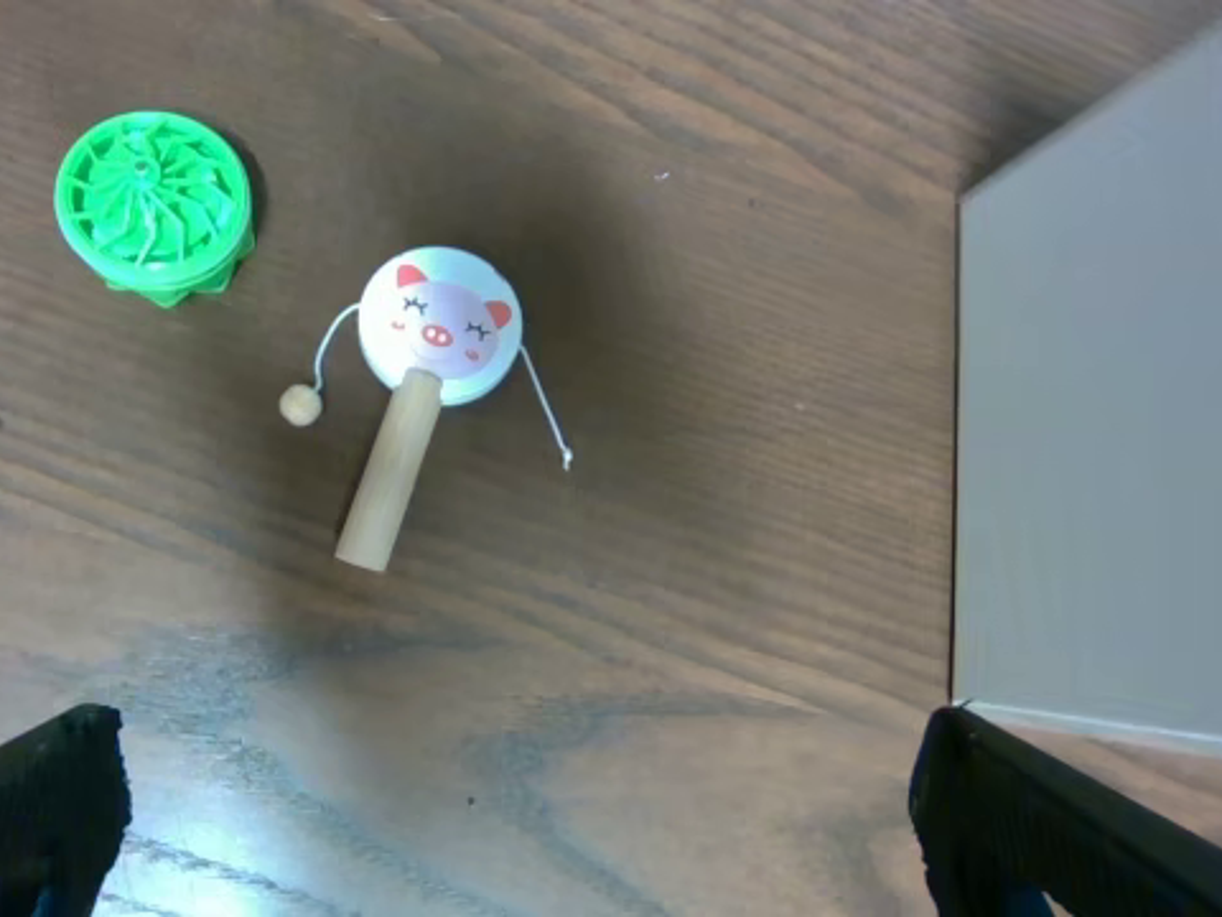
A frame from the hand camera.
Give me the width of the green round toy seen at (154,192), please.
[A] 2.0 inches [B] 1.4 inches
A
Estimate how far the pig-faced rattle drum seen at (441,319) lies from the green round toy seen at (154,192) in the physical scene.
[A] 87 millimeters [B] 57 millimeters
A
